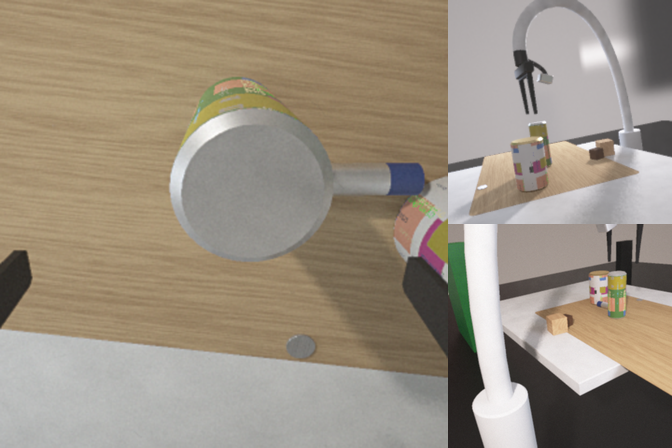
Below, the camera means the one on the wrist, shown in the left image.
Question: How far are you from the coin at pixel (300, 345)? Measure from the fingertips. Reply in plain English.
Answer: The straight-line distance between the gripper tips and the coin at pixel (300, 345) is 9.5 inches.

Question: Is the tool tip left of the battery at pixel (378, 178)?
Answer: yes

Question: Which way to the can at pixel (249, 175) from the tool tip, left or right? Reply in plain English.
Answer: To grasp the can at pixel (249, 175), the jaws have to slide right.

